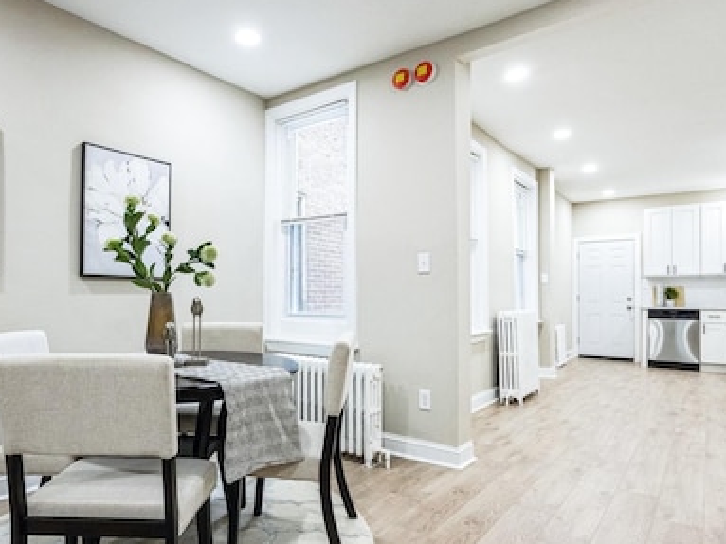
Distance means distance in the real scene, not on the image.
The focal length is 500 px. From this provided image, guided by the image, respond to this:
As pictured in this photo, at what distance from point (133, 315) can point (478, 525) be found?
228cm

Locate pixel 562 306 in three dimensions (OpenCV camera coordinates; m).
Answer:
(3.07, 0.57, 8.18)

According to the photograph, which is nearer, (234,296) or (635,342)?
(234,296)

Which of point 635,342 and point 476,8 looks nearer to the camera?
point 476,8

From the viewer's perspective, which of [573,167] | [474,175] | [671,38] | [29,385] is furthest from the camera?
[573,167]

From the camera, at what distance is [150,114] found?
3148 millimetres

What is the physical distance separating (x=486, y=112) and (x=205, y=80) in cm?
248

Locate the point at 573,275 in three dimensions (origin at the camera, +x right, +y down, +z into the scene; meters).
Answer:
(3.47, 0.10, 8.80)

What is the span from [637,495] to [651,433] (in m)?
1.49

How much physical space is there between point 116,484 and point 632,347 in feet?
27.7

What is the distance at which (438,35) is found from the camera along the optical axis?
3220mm

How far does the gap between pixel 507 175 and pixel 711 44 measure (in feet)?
7.38

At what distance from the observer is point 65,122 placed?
269 centimetres

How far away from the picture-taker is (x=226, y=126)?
12.1 feet

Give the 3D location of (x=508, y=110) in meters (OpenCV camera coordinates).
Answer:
(1.25, -1.40, 4.64)

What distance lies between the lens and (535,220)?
6628 millimetres

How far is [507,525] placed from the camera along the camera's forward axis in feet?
7.64

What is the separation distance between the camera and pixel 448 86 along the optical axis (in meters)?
3.25

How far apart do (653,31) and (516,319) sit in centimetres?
260

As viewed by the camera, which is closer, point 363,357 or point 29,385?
point 29,385

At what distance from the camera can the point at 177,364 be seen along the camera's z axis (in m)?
1.95

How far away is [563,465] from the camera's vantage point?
3.21 m

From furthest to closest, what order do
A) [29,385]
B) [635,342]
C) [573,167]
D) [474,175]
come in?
[635,342]
[573,167]
[474,175]
[29,385]
